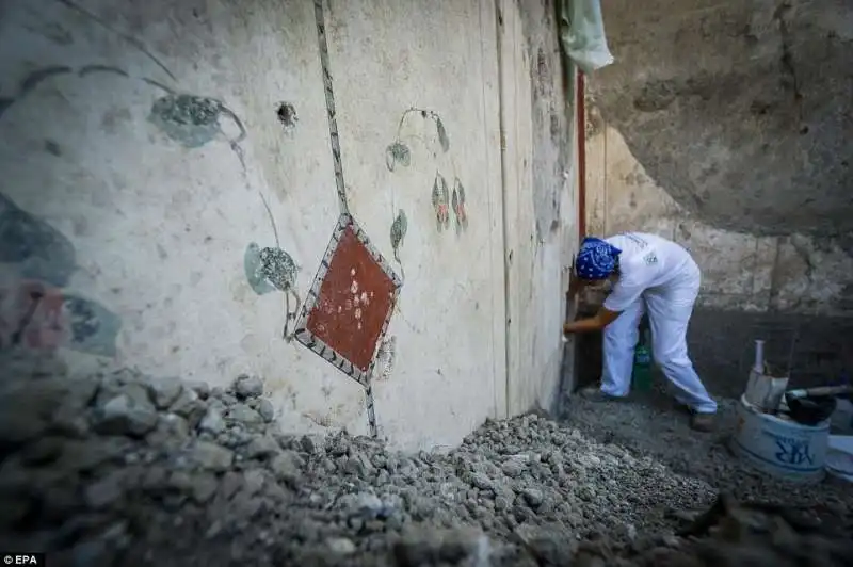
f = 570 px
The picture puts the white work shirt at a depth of 2.76 m.
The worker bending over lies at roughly 2.81 m from the camera.
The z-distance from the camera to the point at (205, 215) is 1.11 m.
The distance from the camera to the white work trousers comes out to 2.97 m.
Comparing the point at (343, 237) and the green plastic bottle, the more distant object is the green plastic bottle.
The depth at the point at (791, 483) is 2.33 m.
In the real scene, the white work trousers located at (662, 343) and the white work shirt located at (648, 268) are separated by 0.47 m, point to point.
